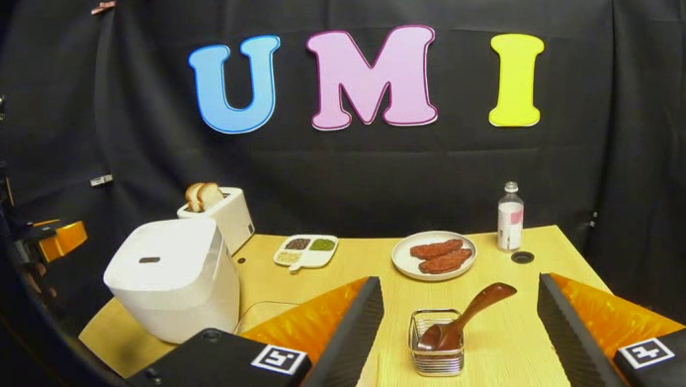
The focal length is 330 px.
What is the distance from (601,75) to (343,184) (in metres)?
0.880

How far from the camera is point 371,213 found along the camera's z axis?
0.967 metres

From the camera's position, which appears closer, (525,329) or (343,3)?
(525,329)

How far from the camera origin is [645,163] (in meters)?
0.572

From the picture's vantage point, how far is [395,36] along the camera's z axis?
29.35 inches

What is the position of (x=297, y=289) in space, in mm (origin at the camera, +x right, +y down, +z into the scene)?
(-119, 245, 693)

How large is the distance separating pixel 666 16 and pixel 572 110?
17.78 inches

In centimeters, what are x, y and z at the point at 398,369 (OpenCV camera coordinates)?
(5.5, 32.0, 43.1)

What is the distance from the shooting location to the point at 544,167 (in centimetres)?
79.4

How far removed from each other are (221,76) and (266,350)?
97.6cm

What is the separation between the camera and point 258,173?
3.259ft

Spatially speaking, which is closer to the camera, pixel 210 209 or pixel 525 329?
pixel 525 329

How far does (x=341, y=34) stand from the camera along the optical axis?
2.541 feet

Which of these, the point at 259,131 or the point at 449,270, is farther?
the point at 259,131

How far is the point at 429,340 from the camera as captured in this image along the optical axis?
39.9cm

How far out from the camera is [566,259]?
0.562 m

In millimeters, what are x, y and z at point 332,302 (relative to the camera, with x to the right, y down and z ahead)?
(-8, 56, 140)

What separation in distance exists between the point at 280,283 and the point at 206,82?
684 mm

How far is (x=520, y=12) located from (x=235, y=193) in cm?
101.4

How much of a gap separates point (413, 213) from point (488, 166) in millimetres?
274

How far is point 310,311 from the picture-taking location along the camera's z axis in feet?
0.434
